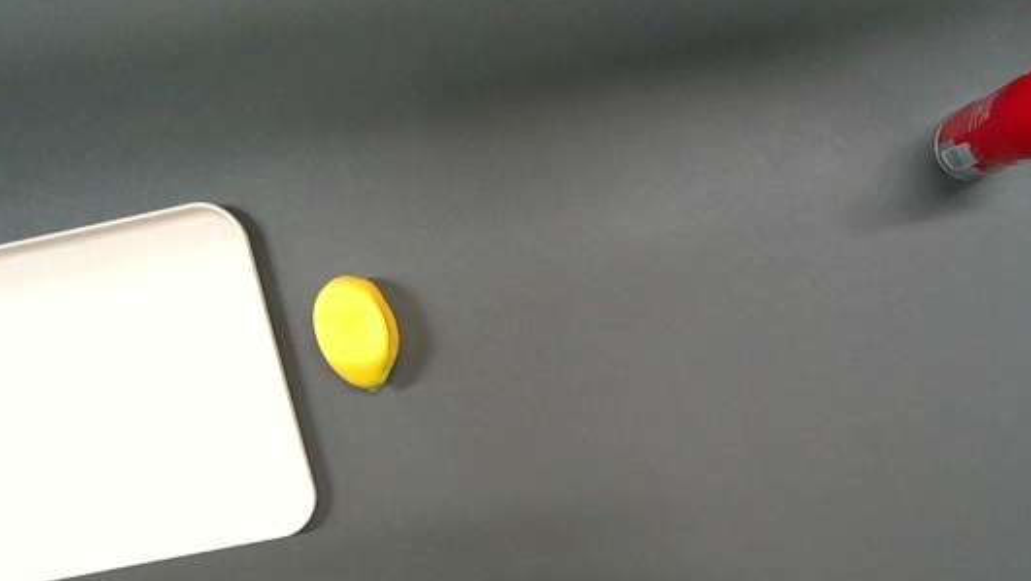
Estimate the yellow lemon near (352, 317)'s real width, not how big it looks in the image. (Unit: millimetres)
Approx. 57 mm.
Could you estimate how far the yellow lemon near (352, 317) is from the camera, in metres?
Approx. 0.545 m.
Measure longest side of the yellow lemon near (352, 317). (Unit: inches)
Approx. 3.3 in.
